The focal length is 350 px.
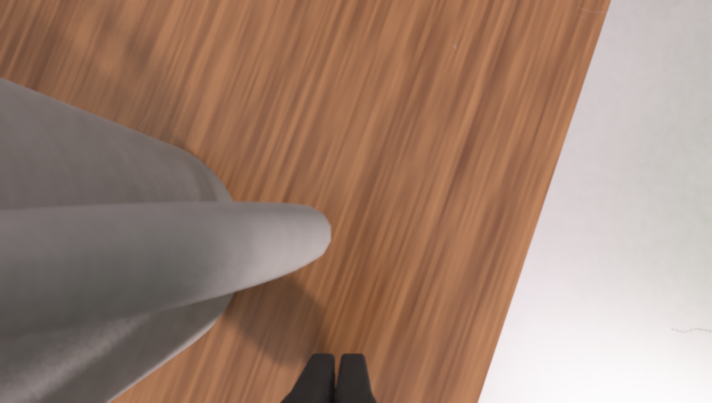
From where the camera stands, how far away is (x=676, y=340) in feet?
0.382

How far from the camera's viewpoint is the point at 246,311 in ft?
0.393

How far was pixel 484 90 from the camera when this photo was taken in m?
0.122

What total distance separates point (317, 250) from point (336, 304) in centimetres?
7.3

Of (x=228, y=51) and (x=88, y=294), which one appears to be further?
(x=228, y=51)

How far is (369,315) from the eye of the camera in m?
0.119

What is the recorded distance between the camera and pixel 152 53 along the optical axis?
0.412 feet

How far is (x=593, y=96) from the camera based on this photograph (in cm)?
12.2

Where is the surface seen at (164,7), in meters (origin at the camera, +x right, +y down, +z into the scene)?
(-0.069, -0.071, 0.127)

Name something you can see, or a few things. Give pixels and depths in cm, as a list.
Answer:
- mug (118, 250): 2.6 cm

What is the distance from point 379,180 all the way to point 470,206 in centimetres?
3.3

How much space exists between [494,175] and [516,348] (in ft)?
0.193

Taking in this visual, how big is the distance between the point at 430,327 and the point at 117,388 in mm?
87

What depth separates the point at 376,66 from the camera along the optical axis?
0.123 m

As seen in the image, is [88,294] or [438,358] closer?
[88,294]

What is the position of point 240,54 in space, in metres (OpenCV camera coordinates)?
(-0.041, -0.053, 0.125)

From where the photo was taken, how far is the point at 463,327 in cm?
11.7
